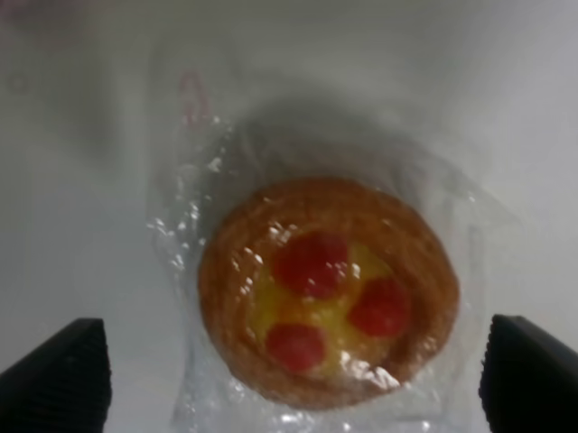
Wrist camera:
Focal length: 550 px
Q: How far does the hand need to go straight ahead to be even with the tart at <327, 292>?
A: Looks like 0.024 meters.
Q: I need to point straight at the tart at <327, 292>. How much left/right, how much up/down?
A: 0.008 meters right and 0.001 meters up in the gripper's own frame.
